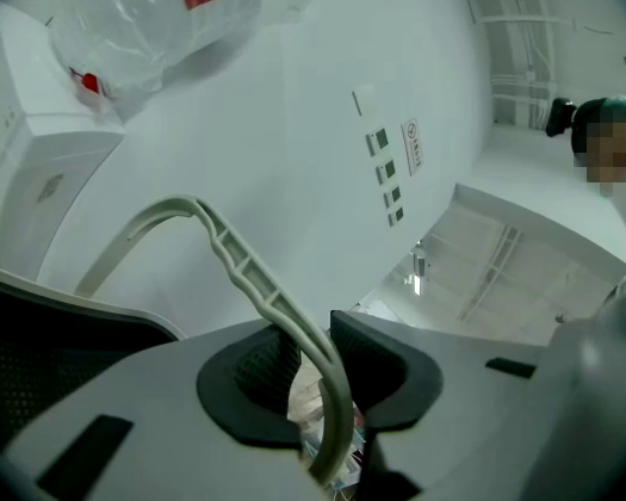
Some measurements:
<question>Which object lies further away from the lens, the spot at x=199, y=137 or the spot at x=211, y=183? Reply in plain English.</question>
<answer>Seen from the camera, of the spot at x=199, y=137 and the spot at x=211, y=183 the further one is the spot at x=211, y=183.</answer>
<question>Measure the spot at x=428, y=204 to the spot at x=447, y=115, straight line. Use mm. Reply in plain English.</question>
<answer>The distance separating the spot at x=428, y=204 and the spot at x=447, y=115 is roughly 522 millimeters.</answer>
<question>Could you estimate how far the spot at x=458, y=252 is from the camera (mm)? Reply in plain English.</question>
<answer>From the lens, the spot at x=458, y=252 is about 3028 millimeters away.</answer>
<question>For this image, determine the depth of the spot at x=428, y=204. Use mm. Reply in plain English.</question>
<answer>Looking through the camera, the spot at x=428, y=204 is about 932 millimeters away.</answer>
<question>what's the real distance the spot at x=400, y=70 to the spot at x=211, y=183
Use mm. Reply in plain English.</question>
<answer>The distance of the spot at x=400, y=70 from the spot at x=211, y=183 is about 753 millimeters.</answer>
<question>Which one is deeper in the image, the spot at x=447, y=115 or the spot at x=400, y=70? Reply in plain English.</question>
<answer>As for the spot at x=400, y=70 and the spot at x=447, y=115, the farther away is the spot at x=447, y=115.</answer>
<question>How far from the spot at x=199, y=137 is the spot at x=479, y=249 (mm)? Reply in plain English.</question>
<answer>The 3D distance between the spot at x=479, y=249 and the spot at x=199, y=137 comes to 3912 millimeters.</answer>
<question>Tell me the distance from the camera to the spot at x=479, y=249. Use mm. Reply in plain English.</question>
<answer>The scene depth at the spot at x=479, y=249 is 2521 millimeters.</answer>
